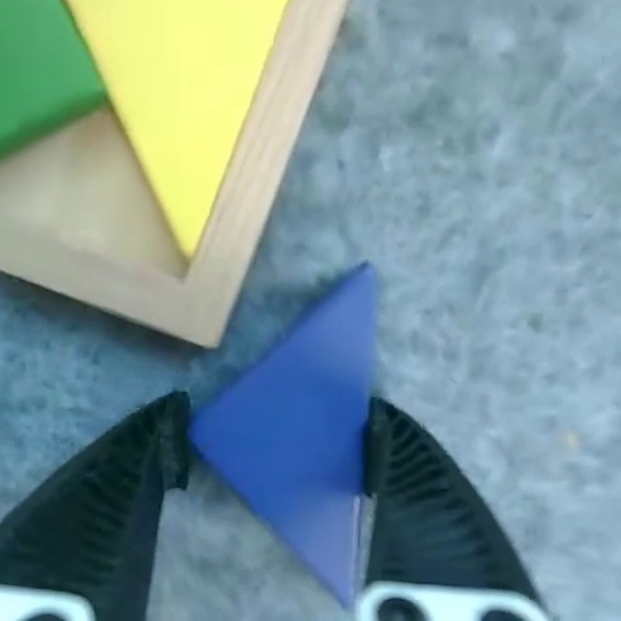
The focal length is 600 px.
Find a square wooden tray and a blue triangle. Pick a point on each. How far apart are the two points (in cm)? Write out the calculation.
Square wooden tray: pixel (65, 217), depth ≈ 11.5 cm
Blue triangle: pixel (281, 435), depth ≈ 11.0 cm
Gap in the image plane ≈ 5.8 cm
Depth gap = 11.5 − 11.0 = 0.5 cm
Straight-line distance = √(gap in the image plane² + depth gap²) = √(5.8² + 0.5²) = 5.8 cm
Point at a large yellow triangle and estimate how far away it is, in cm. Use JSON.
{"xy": [181, 48], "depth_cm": 10.5}
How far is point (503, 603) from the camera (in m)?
0.07
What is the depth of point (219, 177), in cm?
10.8
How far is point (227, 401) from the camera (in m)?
0.11
